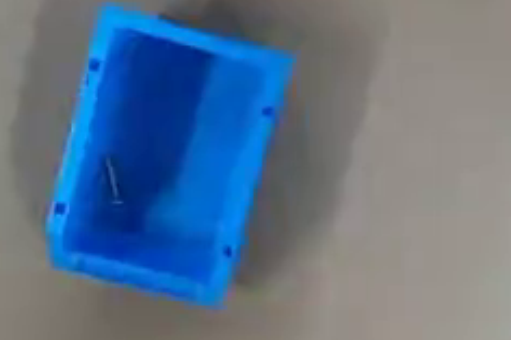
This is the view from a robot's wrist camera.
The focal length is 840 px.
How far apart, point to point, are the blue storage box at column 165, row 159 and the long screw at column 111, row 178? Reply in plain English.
Around 38 millimeters, point to point.
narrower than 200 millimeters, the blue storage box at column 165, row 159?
yes
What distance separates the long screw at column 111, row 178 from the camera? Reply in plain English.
561 millimeters from the camera.
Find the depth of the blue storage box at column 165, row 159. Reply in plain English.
Somewhere near 570 millimeters.
